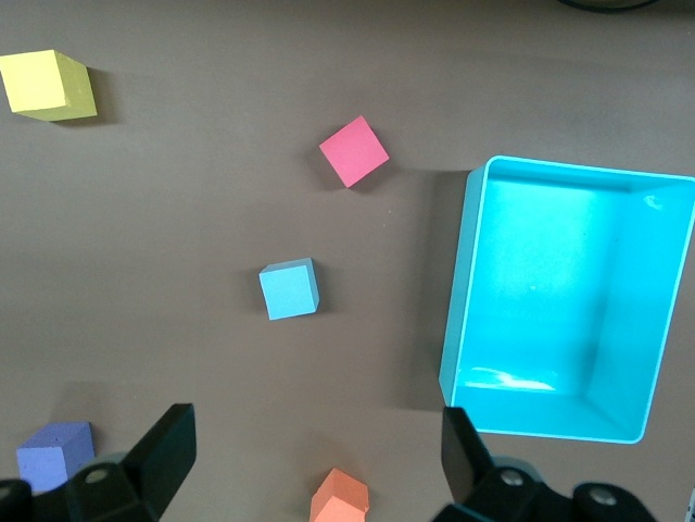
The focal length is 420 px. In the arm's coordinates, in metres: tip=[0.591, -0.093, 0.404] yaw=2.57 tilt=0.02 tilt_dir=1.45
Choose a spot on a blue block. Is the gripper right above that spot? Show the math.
Blue block: at (288, 283)
Going straight down, the gripper lands at: (336, 266)
Error right in the picture ≈ -0.057 m
Error up in the picture ≈ -0.009 m
Picture right, in the arm's axes = (cos(yaw), sin(yaw)) = (cos(2.57), sin(2.57)) = (-0.841, 0.541)
Picture up, in the arm's axes = (-sin(yaw), cos(yaw)) = (-0.541, -0.841)
Move = error right * picture right + error up * picture up = -0.057 * (-0.841, 0.541) + (-0.009) * (-0.541, -0.841) = (0.053, -0.023) m
New position = tip + move = (0.591, -0.093) + (0.053, -0.023) = (0.644, -0.116) m
Distance to move = sqrt(0.053^2 + (-0.023)^2) = 0.058 m
Lined up (within 0.02 m)? 0.058 >= 0.02, so no
